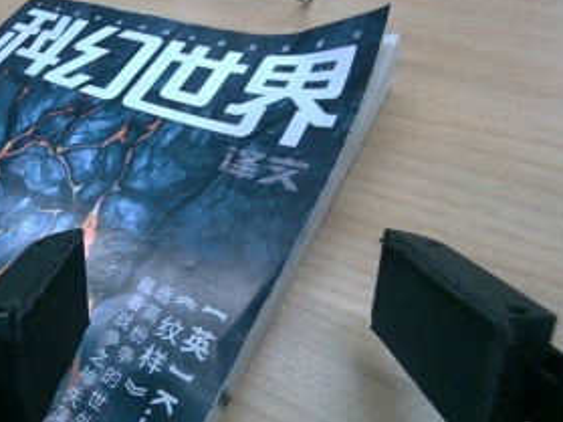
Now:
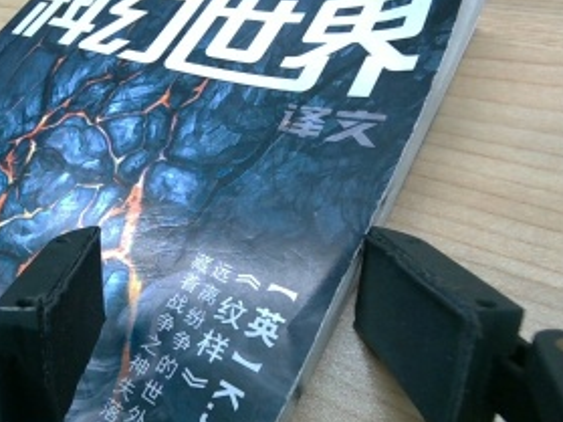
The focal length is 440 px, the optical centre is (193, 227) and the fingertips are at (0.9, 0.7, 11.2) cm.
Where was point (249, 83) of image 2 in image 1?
[196, 125]
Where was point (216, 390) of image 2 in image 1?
[154, 398]
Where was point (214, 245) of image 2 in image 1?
[159, 270]
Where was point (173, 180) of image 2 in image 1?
[125, 209]
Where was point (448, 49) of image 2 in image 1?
[360, 112]
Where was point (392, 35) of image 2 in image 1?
[318, 94]
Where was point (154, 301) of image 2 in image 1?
[103, 319]
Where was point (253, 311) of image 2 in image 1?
[189, 330]
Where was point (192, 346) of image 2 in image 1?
[135, 359]
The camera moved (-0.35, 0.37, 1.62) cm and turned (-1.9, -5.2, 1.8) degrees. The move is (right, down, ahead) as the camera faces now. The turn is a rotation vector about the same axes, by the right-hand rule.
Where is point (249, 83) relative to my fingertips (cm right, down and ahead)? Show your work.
Match in image 1: (196, 125)
Lens distortion: small
With the camera's turn undone = (196, 125) rotated by (1.9, 5.2, -1.8) degrees = (233, 108)
Parallax in y = 108 - 83 = 25 px
Pixels from centre = 108 - 227 = -119 px
Depth = (focal length × move down - pixels from centre × move ahead) / parallax = (440 × 0.37 - (-119) × 1.62) / 25 = (162.8 - (-192.78)) / 25 = 355.58 / 25 = 14.2 cm
Right of the camera = (x - centre x) × depth / focal length = (249 - 193) × 14.2 / 440 = 1.8 cm
Down from the camera = (y - centre y) × depth / focal length = (83 - 227) × 14.2 / 440 = -4.6 cm
Offset = (right, down, depth) - fingertips = (1.8, -4.6, 14.2) - (0.9, 0.7, 11.2) = (0.9, -5.3, 3.0) cm
Between the fingers? no
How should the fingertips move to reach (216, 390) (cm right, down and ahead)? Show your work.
Match in image 1: (154, 398)
Lens distortion: small
With the camera's turn undone = (154, 398) rotated by (1.9, 5.2, -1.8) degrees = (199, 381)
Parallax in x = 199 - 216 = -17 px
Pixels from centre = 199 - 193 = 6 px
Depth = (focal length × move right - pixels from centre × move ahead) / parallax = (440 × (-0.35) - 6 × 1.62) / (-17) = (-154 - 9.72) / (-17) = -163.72 / (-17) = 9.6 cm
Right of the camera = (x - centre x) × depth / focal length = (216 - 193) × 9.6 / 440 = 0.5 cm
Down from the camera = (y - centre y) × depth / focal length = (390 - 227) × 9.6 / 440 = 3.6 cm
Offset = (right, down, depth) - fingertips = (0.5, 3.6, 9.6) - (0.9, 0.7, 11.2) = (-0.4, 2.9, -1.6) cm
Between the fingers? no
